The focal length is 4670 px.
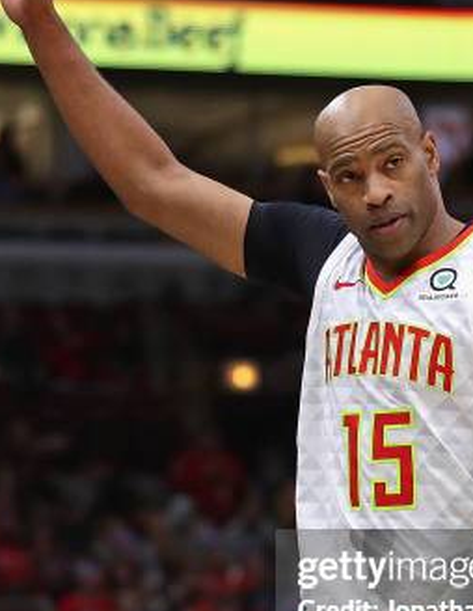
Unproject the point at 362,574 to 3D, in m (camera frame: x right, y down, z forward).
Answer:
(0.23, 0.50, 8.62)

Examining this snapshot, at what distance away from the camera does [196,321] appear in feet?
163

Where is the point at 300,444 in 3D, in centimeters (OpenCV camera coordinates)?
(12, 27, 893)

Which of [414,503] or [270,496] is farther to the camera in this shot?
[270,496]

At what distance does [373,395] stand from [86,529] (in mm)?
28556

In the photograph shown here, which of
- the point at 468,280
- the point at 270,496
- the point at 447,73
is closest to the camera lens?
the point at 468,280

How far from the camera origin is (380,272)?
8797 millimetres

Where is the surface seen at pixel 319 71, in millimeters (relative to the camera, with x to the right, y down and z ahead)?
(861, -2428, 48548)

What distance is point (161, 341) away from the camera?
4980 centimetres

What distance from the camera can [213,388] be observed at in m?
49.6

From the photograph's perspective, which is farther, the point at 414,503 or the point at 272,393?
the point at 272,393

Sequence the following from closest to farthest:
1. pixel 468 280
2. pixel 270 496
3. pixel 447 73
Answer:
pixel 468 280, pixel 270 496, pixel 447 73

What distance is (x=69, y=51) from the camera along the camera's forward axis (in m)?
9.06

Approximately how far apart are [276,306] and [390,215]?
135 ft

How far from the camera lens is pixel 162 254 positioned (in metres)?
50.0

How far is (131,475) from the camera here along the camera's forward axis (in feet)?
140

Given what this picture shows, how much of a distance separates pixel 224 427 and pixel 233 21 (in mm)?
4473

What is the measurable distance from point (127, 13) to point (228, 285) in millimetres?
5922

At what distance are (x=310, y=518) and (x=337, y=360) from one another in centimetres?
31

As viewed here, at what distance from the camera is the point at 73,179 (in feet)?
168

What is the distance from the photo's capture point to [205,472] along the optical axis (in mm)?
41237

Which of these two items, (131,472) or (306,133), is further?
(306,133)

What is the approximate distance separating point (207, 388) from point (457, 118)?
5804mm
